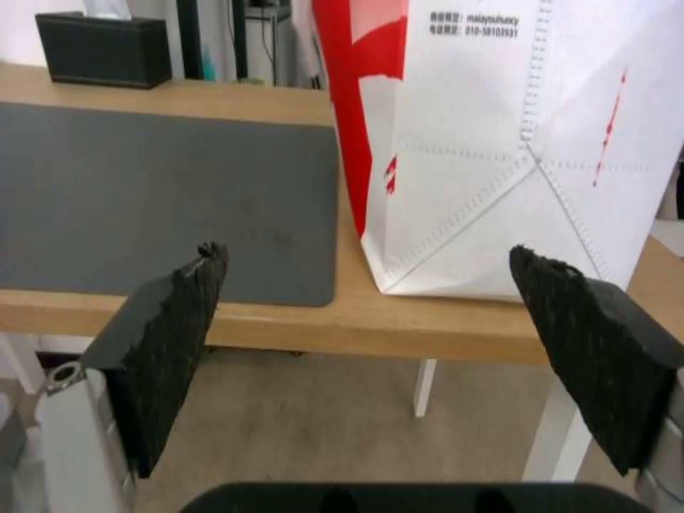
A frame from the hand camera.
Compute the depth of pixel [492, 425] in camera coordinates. Seen from the camera, pixel [492, 425] lies at a depth of 124.4 centimeters.
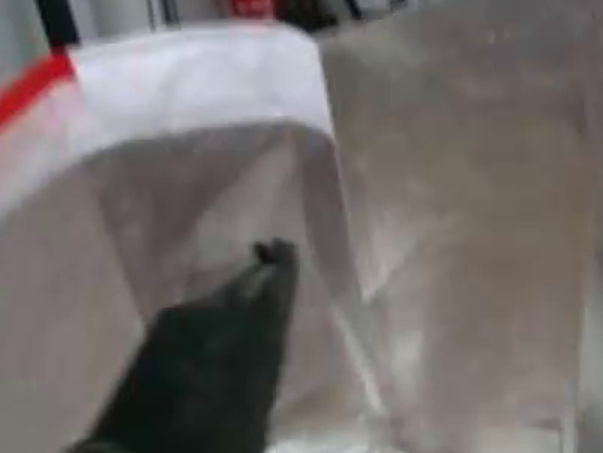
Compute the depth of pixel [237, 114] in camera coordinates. Seen from the camera, pixel [237, 114] lies at a depth of 28.0 centimeters.
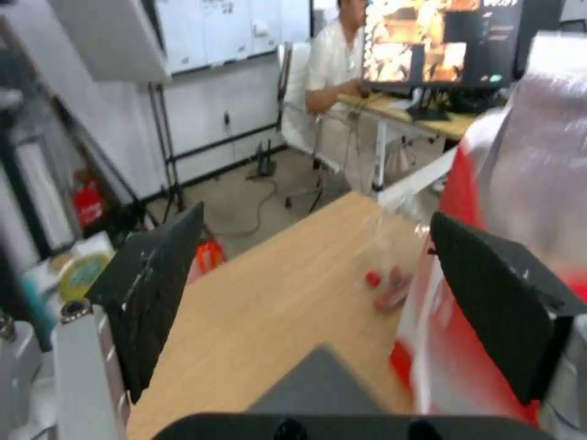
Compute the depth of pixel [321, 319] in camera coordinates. Seen from the camera, pixel [321, 319] lies at a depth of 53.1 centimeters.
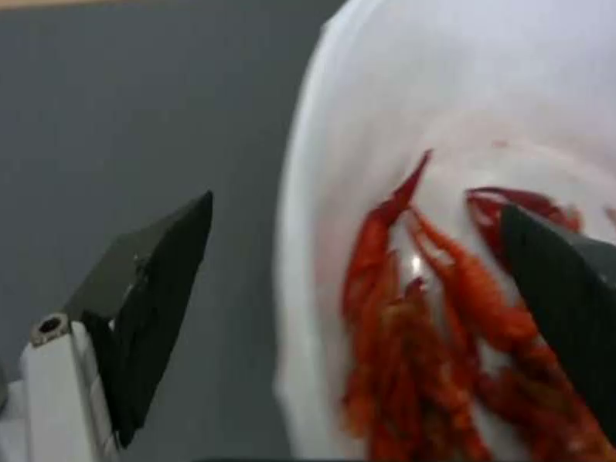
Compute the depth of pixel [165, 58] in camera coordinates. Seen from the camera, pixel [165, 58] lies at a depth of 24.5 centimeters.
